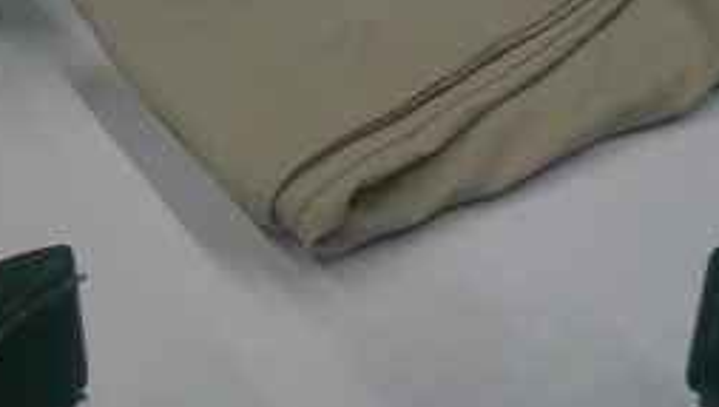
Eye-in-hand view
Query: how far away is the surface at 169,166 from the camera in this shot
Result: 20.7 cm.
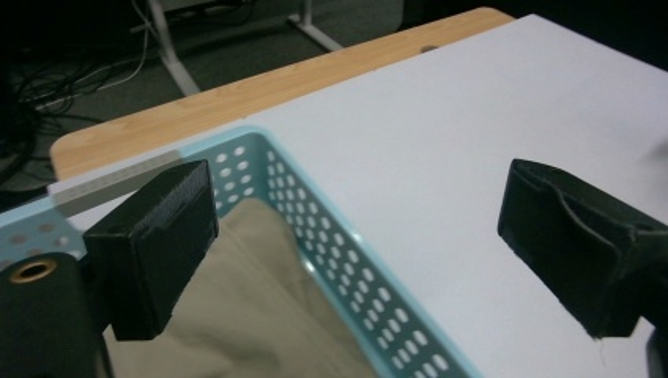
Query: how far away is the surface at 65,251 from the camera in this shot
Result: 23.2 cm.
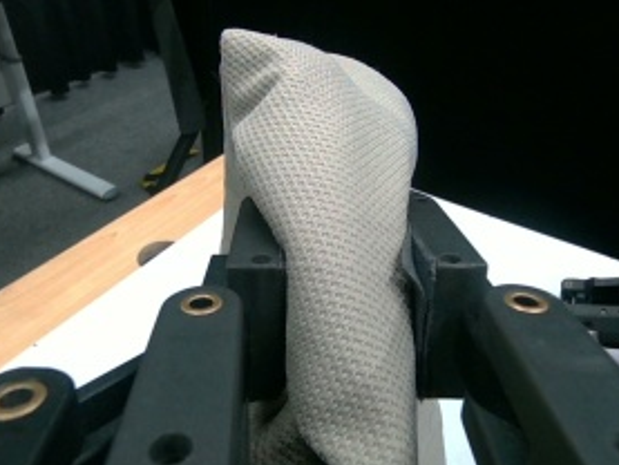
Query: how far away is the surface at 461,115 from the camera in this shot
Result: 86.2 cm.
